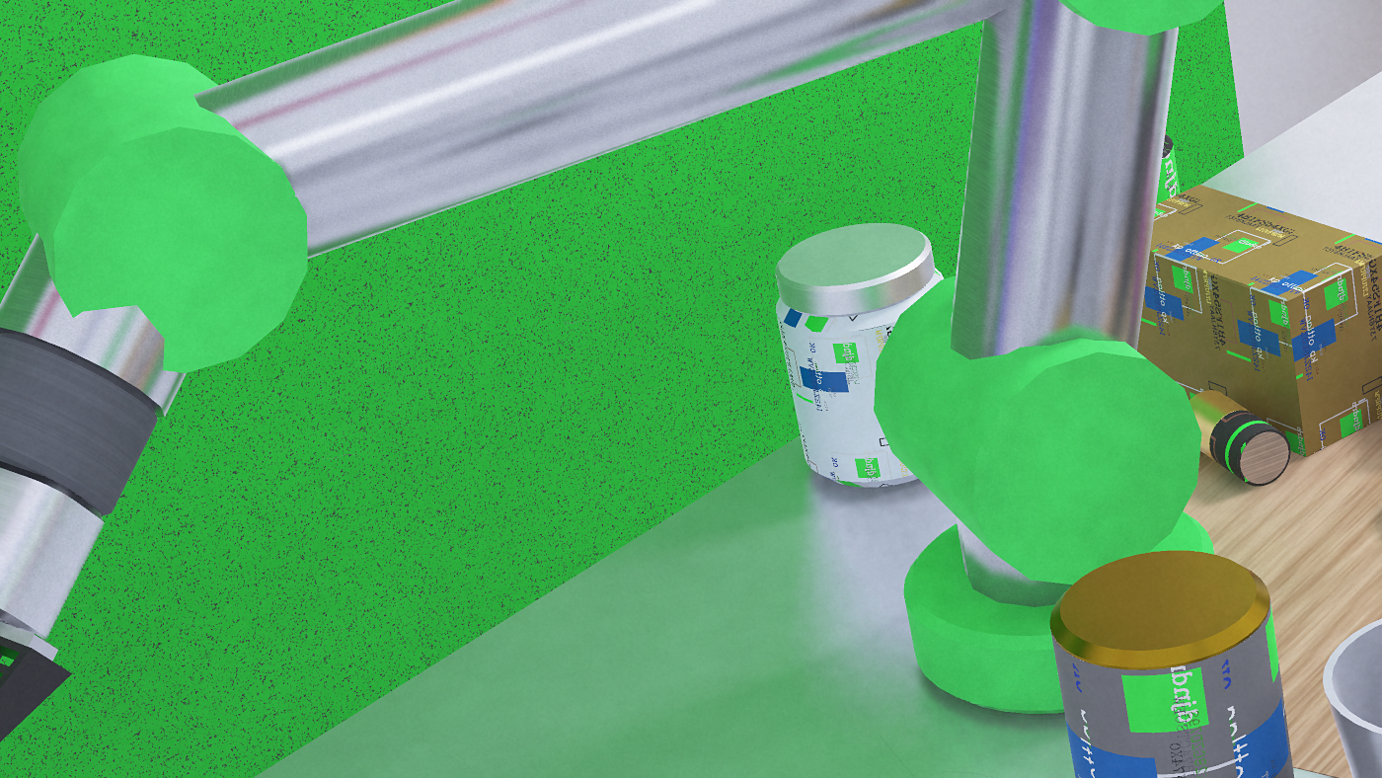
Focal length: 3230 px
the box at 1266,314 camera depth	1.37 meters
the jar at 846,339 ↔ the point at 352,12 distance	0.28 meters
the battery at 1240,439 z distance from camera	1.36 meters
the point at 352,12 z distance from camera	1.47 meters
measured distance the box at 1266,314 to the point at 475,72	0.39 meters
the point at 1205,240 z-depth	1.43 meters
